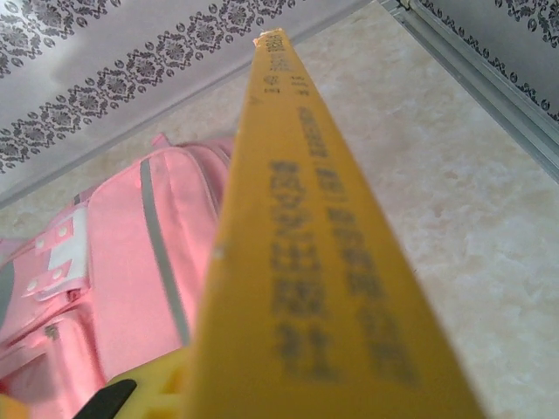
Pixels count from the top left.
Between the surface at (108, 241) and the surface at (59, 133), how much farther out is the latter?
27.8 cm
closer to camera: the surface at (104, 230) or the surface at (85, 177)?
the surface at (104, 230)
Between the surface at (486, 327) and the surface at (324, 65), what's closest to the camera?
the surface at (486, 327)
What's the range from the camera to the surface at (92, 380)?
29.9 cm
